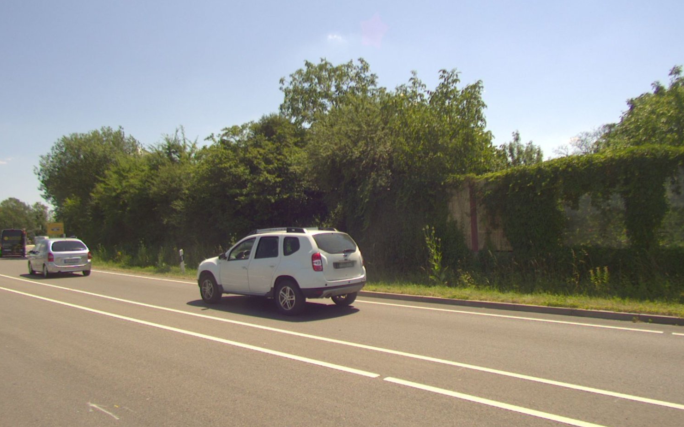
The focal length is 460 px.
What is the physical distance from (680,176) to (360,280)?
7.74 meters

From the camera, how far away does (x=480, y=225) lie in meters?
13.2

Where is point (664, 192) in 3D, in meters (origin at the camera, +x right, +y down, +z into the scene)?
(6.94, -0.44, 10.37)

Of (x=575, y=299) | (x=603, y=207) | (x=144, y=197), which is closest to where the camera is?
(x=575, y=299)

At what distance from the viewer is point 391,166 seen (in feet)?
51.6

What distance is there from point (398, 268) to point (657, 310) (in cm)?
422

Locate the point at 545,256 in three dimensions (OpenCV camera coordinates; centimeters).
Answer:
(506, 104, 1173)

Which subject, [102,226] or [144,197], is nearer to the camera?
[144,197]

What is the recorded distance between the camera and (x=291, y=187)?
72.4 ft

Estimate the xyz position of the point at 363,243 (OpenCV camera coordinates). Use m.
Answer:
(0.35, 0.50, 7.75)

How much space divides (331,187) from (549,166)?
10206mm

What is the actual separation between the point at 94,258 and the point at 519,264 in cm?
1520

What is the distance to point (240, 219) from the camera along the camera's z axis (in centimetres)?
2184

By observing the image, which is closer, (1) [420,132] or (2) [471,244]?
(2) [471,244]

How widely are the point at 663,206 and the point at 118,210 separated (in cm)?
3410

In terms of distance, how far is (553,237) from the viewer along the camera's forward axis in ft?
38.6

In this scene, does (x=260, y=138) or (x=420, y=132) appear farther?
(x=260, y=138)

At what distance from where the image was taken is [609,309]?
8118 mm

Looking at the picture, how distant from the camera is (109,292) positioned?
1243cm

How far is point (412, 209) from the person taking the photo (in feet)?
47.2

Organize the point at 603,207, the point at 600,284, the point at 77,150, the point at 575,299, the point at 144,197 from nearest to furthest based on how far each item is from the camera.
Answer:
the point at 575,299 < the point at 600,284 < the point at 603,207 < the point at 144,197 < the point at 77,150

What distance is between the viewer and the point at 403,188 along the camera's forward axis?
14.6 m

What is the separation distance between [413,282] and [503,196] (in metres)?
5.77
